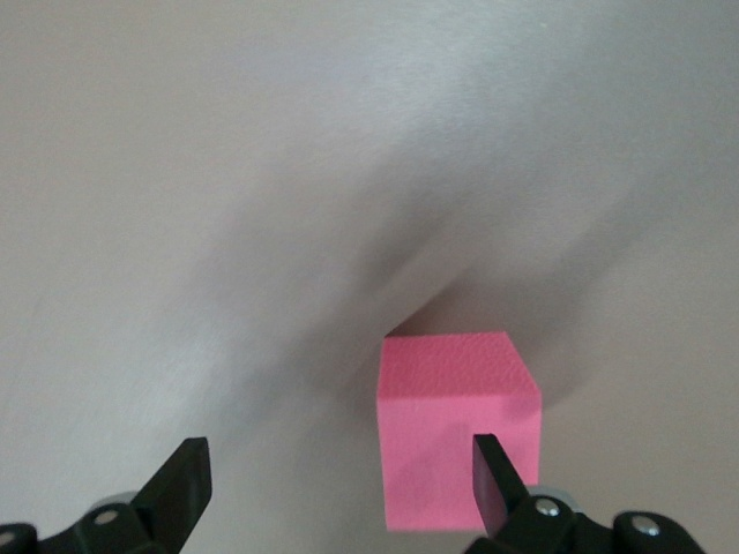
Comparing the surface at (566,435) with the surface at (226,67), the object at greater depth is the surface at (566,435).
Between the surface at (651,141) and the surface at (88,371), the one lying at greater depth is the surface at (88,371).
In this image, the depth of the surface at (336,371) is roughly 22.9 centimetres.
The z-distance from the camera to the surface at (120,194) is 21.1 centimetres.
